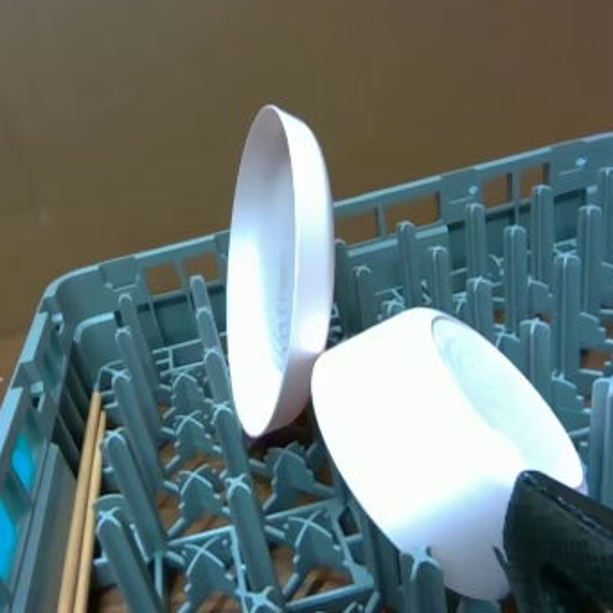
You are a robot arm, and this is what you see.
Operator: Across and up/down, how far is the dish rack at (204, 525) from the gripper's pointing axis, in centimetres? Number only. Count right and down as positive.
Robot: (-1.3, 18.0)
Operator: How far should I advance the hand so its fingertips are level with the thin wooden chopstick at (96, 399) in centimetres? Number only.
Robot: 28.6
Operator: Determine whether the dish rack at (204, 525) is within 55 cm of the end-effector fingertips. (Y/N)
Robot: Y.
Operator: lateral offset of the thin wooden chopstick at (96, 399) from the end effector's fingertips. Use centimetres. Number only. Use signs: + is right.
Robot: -9.7
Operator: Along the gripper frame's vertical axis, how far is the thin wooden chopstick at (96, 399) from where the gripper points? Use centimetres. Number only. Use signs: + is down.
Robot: 18.4
